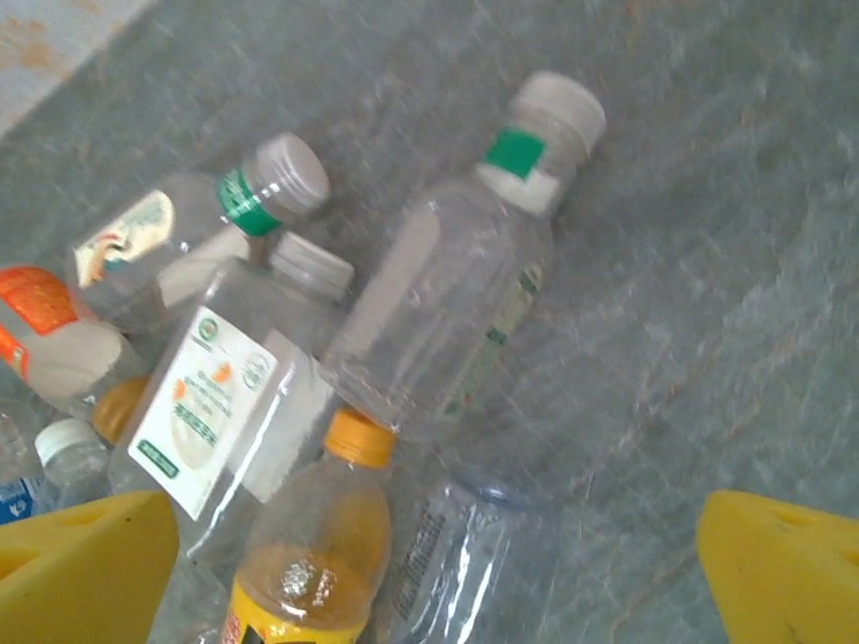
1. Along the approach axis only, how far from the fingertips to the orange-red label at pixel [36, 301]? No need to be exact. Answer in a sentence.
In the gripper's forward direction, the gap from the tips to the orange-red label at pixel [36, 301] measures 230 millimetres.
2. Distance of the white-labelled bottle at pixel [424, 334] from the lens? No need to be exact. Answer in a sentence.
The camera depth at the white-labelled bottle at pixel [424, 334] is 207 millimetres.
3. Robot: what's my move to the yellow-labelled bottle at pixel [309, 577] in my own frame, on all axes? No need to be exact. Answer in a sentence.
Relative to the gripper's fingertips, the yellow-labelled bottle at pixel [309, 577] is positioned 52 millimetres left, 118 millimetres down and 78 millimetres forward.
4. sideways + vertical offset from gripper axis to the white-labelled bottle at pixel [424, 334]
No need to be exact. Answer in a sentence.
The sideways and vertical offset from the gripper's axis to the white-labelled bottle at pixel [424, 334] is 4 millimetres left and 24 millimetres down.
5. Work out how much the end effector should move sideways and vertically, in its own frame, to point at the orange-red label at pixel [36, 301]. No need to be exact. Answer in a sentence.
To line the gripper up with the orange-red label at pixel [36, 301] in its own frame, it should move 251 millimetres left and 61 millimetres down.
